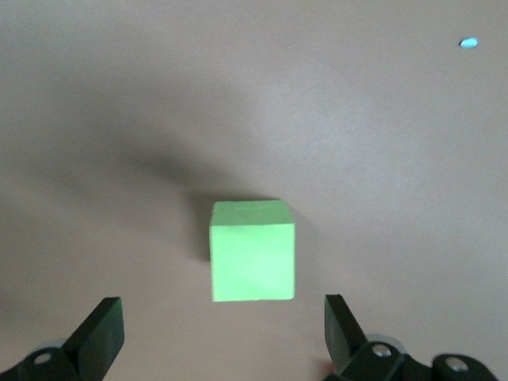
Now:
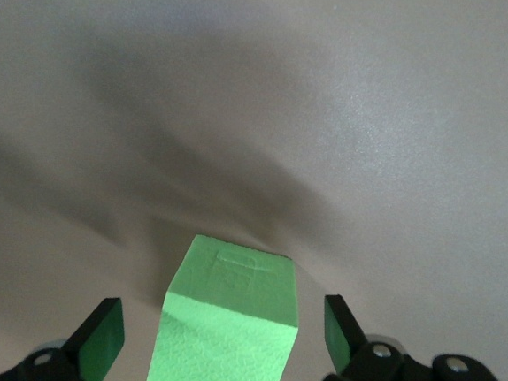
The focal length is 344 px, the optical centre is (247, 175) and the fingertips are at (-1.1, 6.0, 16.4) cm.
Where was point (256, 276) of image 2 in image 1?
[260, 210]
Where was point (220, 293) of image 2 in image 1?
[242, 220]
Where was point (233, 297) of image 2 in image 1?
[250, 220]
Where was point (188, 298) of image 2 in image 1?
[224, 226]
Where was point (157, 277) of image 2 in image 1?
[194, 233]
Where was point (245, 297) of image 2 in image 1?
[259, 220]
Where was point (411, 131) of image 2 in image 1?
[346, 116]
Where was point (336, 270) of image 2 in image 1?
[317, 203]
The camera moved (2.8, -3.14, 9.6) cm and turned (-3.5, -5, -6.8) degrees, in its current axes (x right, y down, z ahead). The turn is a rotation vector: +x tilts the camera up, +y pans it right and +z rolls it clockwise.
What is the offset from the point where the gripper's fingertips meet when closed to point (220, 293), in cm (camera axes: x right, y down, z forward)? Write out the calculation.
In image 1: (242, 220)
Lens distortion: small
Without the rotation = (242, 220) rotated by (3.5, 5, 6.8) degrees = (268, 200)
Disparity in y = 200 − 293 = -93 px
Pixels from centre = 200 − 175 = 25 px
Depth = (focal length × move down − pixels from centre × move ahead) ÷ disparity = (344 × (-3.14) − 25 × 9.6) ÷ (-93) = (-1080.16 − 240) ÷ (-93) = -1320.16 ÷ (-93) = 14.2 cm
Right of the camera = (x − centre x) × depth ÷ focal length = (220 − 247) × 14.2 ÷ 344 = -1.1 cm
Down from the camera = (y − centre y) × depth ÷ focal length = (293 − 175) × 14.2 ÷ 344 = 4.9 cm
From the fingertips = (right, down, depth) − fingertips = (-1.1, 4.9, 14.2) − (-1.1, 6.0, 16.4) = (0.0, -1.1, -2.2) cm
If I closed now, would that point be between the fingertips? maybe
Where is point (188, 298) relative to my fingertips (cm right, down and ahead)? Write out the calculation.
In image 1: (224, 226)
Lens distortion: small
Without the rotation = (224, 226) rotated by (3.5, 5, 6.8) degrees = (249, 203)
Disparity in y = 203 − 298 = -95 px
Pixels from centre = 203 − 175 = 28 px
Depth = (focal length × move down − pixels from centre × move ahead) ÷ disparity = (344 × (-3.14) − 28 × 9.6) ÷ (-95) = (-1080.16 − 268.8) ÷ (-95) = -1348.96 ÷ (-95) = 14.2 cm
Right of the camera = (x − centre x) × depth ÷ focal length = (188 − 247) × 14.2 ÷ 344 = -2.4 cm
Down from the camera = (y − centre y) × depth ÷ focal length = (298 − 175) × 14.2 ÷ 344 = 5.1 cm
From the fingertips = (right, down, depth) − fingertips = (-2.4, 5.1, 14.2) − (-1.1, 6.0, 16.4) = (-1.3, -0.9, -2.2) cm
If I closed now, would that point be between the fingertips? maybe
